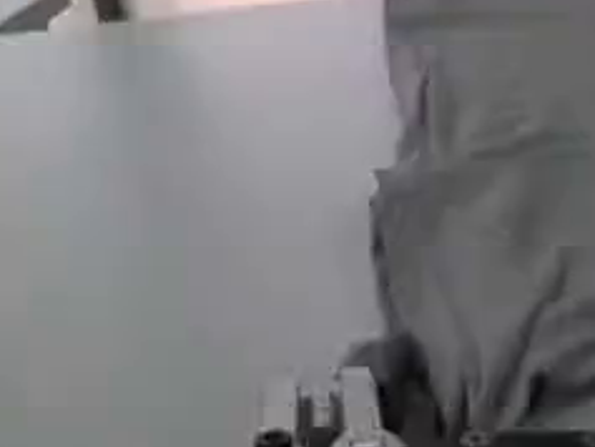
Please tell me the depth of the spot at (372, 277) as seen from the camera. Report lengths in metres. around 0.252 metres
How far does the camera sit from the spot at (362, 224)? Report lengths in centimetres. around 27.7 centimetres
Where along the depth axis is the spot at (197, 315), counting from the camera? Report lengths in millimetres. around 252 millimetres
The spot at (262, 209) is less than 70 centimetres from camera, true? yes
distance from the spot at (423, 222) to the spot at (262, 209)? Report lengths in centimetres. around 6.0 centimetres
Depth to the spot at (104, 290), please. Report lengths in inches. around 10.8 inches
